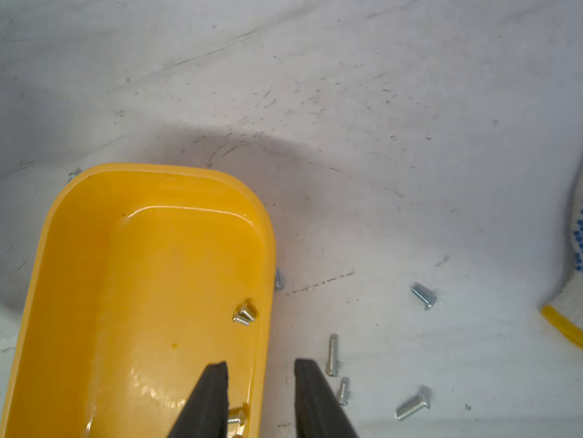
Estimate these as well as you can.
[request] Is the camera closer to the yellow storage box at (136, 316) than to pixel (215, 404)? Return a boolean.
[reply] False
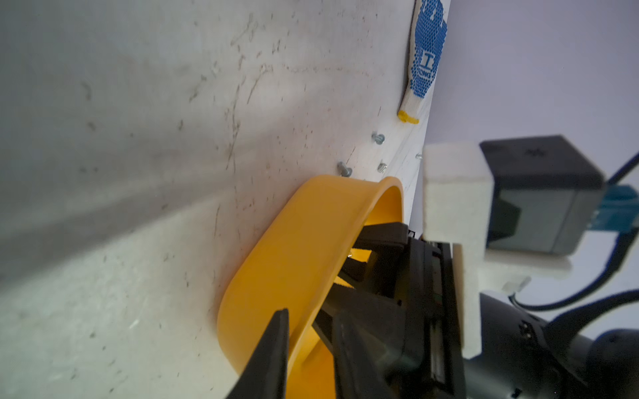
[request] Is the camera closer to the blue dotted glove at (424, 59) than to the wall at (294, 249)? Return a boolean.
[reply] False
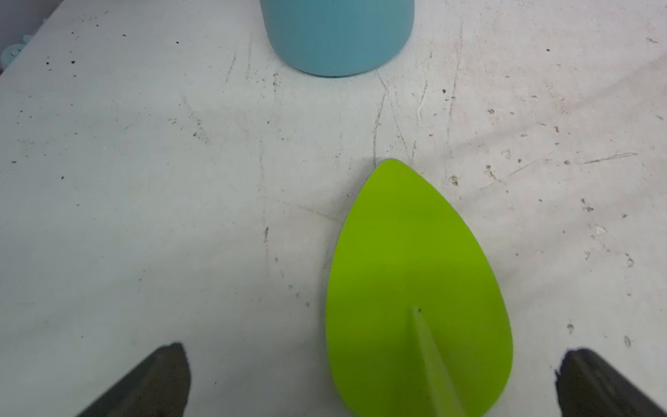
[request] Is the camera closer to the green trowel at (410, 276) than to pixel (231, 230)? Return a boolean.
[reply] True
